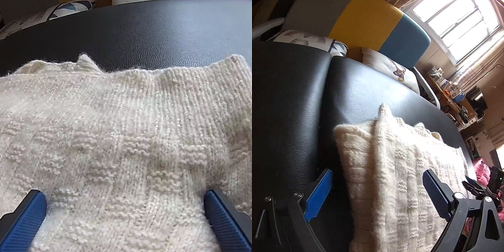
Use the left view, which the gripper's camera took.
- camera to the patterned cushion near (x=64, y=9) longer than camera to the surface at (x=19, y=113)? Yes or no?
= yes
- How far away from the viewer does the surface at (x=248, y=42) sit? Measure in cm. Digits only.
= 22.0
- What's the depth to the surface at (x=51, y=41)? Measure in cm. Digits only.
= 33.8
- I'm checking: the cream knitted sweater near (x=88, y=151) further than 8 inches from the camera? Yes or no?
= no
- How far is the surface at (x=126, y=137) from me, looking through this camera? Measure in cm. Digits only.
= 12.8
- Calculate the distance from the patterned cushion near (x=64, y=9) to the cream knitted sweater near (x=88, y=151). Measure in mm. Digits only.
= 773
